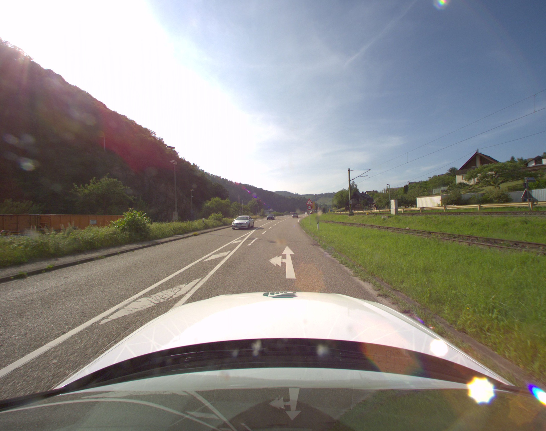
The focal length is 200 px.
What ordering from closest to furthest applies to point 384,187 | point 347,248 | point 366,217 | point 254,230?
1. point 347,248
2. point 254,230
3. point 366,217
4. point 384,187

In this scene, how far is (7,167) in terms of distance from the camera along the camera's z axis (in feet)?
202

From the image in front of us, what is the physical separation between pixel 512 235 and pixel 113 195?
38181 mm

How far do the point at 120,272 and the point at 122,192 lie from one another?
3126 cm

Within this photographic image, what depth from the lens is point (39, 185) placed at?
203 ft

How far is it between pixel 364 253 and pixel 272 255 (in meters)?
3.07

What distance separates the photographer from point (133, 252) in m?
7.90

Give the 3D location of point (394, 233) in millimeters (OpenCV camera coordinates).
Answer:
(5803, 964, 10117)

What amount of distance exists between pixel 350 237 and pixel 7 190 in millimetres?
99684

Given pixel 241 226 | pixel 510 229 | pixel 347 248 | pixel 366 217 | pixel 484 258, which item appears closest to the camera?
pixel 484 258

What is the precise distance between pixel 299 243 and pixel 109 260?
749 centimetres

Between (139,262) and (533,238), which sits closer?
(139,262)

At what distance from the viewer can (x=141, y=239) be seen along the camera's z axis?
11.3 m

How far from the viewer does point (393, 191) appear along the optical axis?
54079 mm

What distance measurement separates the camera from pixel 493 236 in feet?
26.3

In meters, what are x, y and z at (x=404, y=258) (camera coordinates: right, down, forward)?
(3.26, 1.11, 5.21)

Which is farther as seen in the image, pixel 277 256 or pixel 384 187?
pixel 384 187

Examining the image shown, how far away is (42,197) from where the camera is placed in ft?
206

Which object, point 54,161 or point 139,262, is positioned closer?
point 139,262

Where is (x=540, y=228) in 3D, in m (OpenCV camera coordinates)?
(11.08, 0.59, 8.60)

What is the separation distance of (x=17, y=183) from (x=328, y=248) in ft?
307

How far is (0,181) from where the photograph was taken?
202 ft

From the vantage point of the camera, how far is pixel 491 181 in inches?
1655
